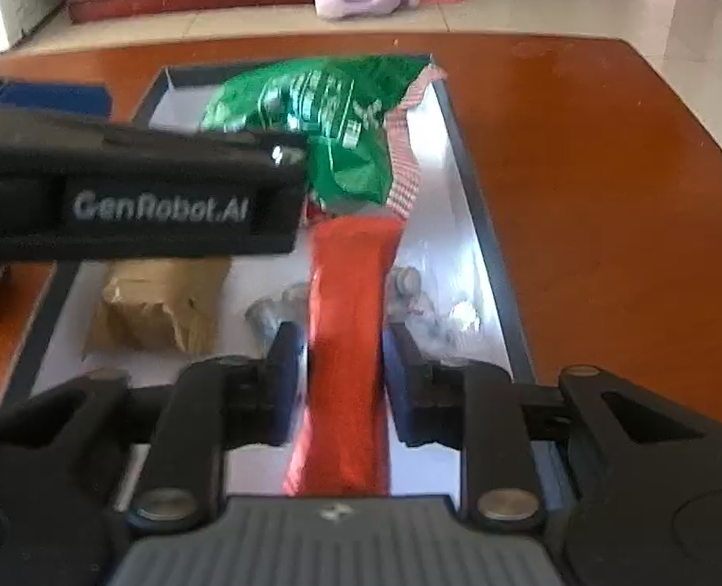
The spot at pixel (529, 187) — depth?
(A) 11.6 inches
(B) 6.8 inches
(A) 11.6 inches
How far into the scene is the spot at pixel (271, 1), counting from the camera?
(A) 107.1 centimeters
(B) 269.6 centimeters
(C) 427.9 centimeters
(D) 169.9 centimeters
(D) 169.9 centimeters
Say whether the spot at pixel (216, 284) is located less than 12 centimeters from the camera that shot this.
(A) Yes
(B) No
(B) No
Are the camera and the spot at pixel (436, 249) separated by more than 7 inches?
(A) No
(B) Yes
(B) Yes
